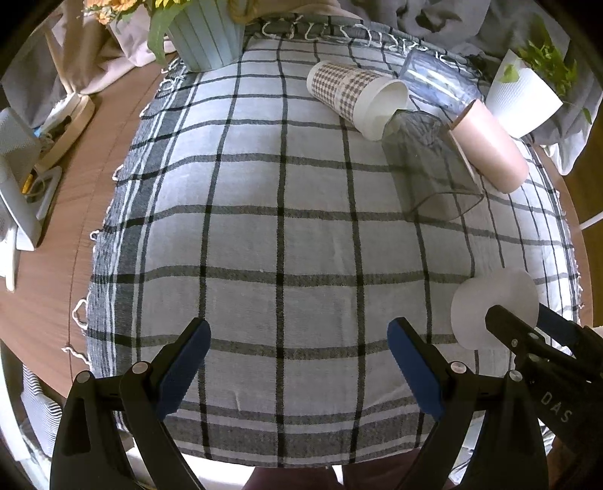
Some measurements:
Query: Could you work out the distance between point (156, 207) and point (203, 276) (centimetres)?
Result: Estimated: 8.5 centimetres.
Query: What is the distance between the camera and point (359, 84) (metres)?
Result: 0.160 metres, roughly.
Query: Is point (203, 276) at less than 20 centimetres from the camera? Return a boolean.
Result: true
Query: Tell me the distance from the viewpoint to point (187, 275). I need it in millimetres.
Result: Around 168 millimetres.
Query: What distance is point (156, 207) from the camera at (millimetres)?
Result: 182 millimetres.
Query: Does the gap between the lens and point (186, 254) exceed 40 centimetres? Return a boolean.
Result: false
